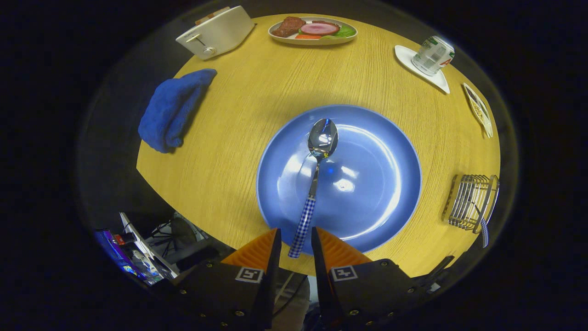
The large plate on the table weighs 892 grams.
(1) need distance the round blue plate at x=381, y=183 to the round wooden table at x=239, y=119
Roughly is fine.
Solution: Approx. 23 cm.
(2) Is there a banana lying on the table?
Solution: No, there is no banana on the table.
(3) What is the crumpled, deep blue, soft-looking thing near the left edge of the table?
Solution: A blue cloth or towel
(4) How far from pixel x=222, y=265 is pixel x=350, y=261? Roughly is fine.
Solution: Approx. 8 cm.
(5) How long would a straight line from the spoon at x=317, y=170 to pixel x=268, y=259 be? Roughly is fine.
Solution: Approx. 12 cm.
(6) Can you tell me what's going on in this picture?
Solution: A fisheye view from a gripper with two orange-tipped fingers shows a wooden table set with a plate and spoon, surrounded by a cloth, a toaster-like appliance, a dish of food, a can and a wire rack or basket.
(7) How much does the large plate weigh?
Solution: The large plate weighs 892 grams.
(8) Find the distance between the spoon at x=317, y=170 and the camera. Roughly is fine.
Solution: Approx. 18 cm.
